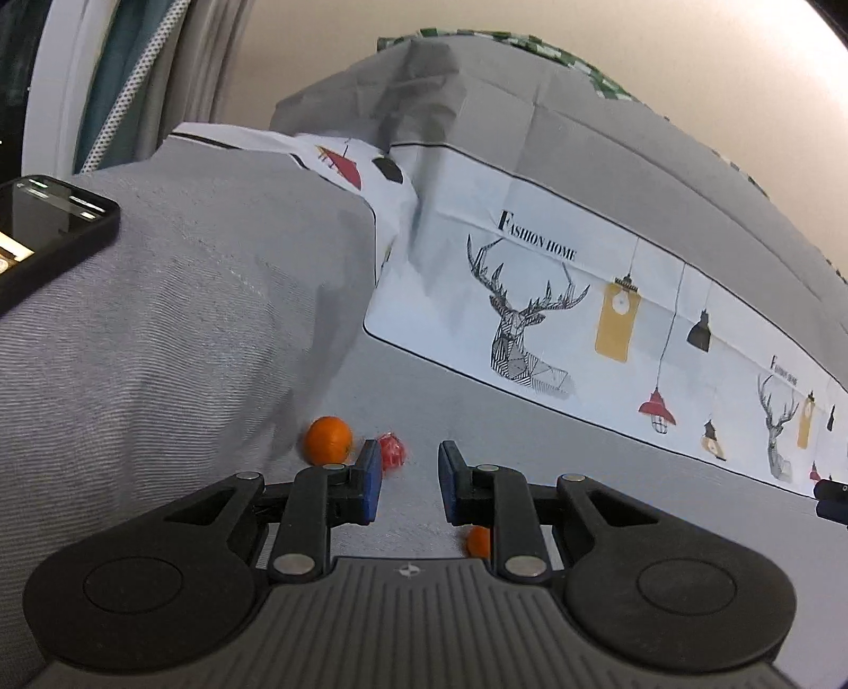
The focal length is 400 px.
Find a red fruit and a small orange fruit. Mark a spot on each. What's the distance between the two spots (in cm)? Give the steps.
Red fruit: pixel (392, 449), depth ≈ 28.2 cm
Small orange fruit: pixel (478, 542), depth ≈ 24.5 cm
Gap across the image ≈ 8.3 cm
Depth gap = 28.2 - 24.5 = 3.7 cm
Straight-line distance = sqrt(gap across the image^2 + depth gap^2) = sqrt(8.3^2 + 3.7^2) = 9.1 cm
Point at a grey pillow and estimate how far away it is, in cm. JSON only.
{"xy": [159, 318], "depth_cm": 11.7}
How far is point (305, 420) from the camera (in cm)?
29.6
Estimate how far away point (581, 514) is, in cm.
7.5
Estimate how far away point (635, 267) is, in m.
0.52
